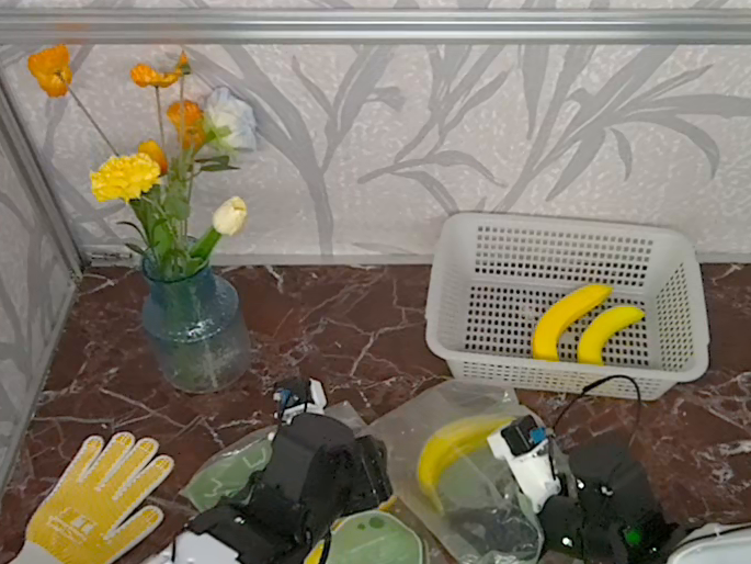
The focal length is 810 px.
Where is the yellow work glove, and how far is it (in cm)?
(98, 511), 95.8 cm
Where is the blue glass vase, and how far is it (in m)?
(194, 328), 1.000 m
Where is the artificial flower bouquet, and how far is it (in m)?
(156, 181), 0.880 m
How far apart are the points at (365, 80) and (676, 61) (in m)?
0.398
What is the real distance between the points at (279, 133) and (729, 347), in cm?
69.8
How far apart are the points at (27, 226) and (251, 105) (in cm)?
38.6
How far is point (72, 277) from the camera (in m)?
1.257
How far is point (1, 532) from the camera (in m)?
0.956
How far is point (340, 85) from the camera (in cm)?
105.0
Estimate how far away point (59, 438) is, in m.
1.038
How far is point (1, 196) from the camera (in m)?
1.082
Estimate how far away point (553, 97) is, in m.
1.072
